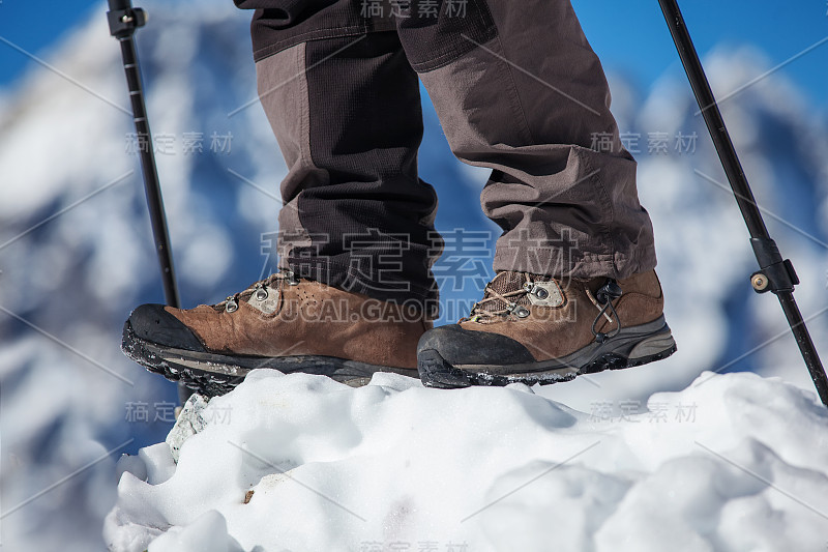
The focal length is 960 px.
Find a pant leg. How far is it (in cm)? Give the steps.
Pixel: (352, 166)
Edge pixels: (325, 39), (381, 298)
Apparent span = √((381 − 325)² + (298 − 39)²) = 265 px
Real span ≈ 24.4 cm
Depth = focal length × real span ÷ apparent span = 960 × 24.4 ÷ 265 = 88.4 cm
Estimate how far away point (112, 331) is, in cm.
141.4
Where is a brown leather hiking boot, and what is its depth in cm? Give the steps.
Pixel: (276, 335)
Edge pixels: (124, 341), (429, 328)
Apparent span = √((429 − 124)² + (341 − 328)²) = 305 px
Real span ≈ 27.6 cm
Depth = focal length × real span ÷ apparent span = 960 × 27.6 ÷ 305 = 86.9 cm
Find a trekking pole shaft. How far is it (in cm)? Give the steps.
Pixel: (149, 172)
Edge pixels: (126, 37), (176, 307)
Apparent span = √((176 − 126)² + (307 − 37)²) = 275 px
Real span ≈ 31.2 cm
Depth = focal length × real span ÷ apparent span = 960 × 31.2 ÷ 275 = 108.9 cm
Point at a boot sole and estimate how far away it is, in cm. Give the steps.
Pixel: (239, 367)
Edge pixels: (123, 352), (415, 375)
Apparent span = √((415 − 123)² + (375 − 352)²) = 293 px
Real span ≈ 26.3 cm
Depth = focal length × real span ÷ apparent span = 960 × 26.3 ÷ 293 = 86.2 cm
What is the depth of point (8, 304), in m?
1.378
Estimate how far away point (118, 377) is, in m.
1.389
